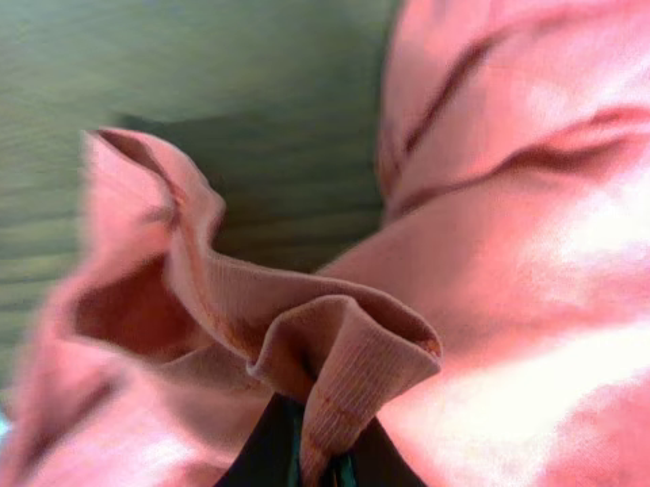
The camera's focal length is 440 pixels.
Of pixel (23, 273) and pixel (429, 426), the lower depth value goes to pixel (429, 426).
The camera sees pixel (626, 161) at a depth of 5.4 in.
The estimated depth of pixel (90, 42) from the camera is 6.5 in.
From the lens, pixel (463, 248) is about 5.1 in away.
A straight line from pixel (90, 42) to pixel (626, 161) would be 7.6 in long.
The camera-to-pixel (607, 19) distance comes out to 5.7 in.
